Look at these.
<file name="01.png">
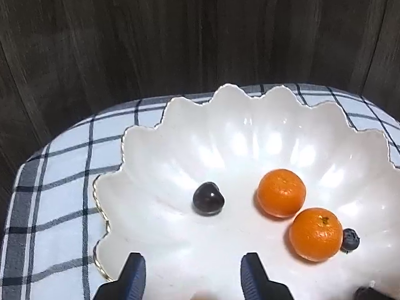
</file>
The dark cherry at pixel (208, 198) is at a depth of 9 in.
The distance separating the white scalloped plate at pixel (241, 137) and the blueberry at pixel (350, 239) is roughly 6 in.
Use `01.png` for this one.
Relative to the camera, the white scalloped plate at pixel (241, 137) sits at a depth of 11 in.
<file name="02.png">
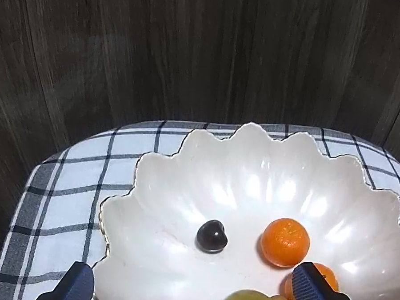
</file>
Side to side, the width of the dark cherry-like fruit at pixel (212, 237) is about 1 in.
